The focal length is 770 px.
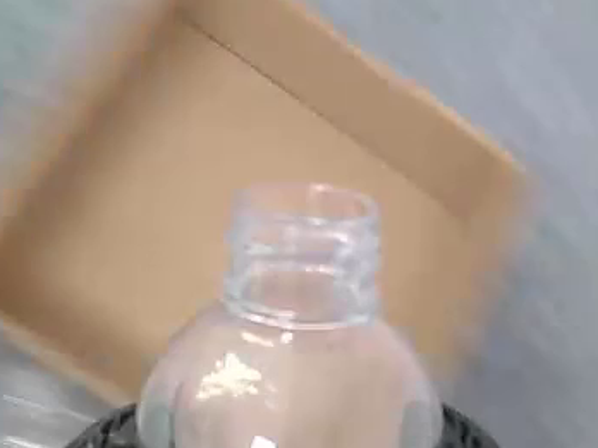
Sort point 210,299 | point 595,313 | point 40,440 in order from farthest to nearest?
point 595,313 → point 210,299 → point 40,440

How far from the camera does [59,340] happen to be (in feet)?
0.94

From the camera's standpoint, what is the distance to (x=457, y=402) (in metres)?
0.31

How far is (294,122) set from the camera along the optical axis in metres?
0.34

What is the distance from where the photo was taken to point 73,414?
0.913 ft

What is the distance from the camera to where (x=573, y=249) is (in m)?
0.36

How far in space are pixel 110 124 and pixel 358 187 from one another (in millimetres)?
107

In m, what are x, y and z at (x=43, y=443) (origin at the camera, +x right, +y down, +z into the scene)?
(-0.091, 0.078, 0.273)

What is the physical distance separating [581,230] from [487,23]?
11.5 centimetres

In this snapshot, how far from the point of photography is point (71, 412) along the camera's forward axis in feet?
0.91

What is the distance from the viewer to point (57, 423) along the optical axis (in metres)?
0.28

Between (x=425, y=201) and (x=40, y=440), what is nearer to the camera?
(x=40, y=440)

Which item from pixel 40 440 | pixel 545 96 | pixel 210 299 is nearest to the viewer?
pixel 40 440

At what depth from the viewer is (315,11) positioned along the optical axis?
0.37 metres

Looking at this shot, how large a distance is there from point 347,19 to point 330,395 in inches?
11.59

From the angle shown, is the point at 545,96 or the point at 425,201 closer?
the point at 425,201

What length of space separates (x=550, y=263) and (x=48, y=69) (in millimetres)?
233

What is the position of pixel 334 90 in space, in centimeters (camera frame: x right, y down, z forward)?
(1.4, -5.4, 32.3)

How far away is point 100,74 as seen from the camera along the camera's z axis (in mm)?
279

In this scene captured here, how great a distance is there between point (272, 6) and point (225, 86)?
4.6cm

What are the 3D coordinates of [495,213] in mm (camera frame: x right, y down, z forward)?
(76, -4, 299)

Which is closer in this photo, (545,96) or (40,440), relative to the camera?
(40,440)

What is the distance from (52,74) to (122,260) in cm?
8.4
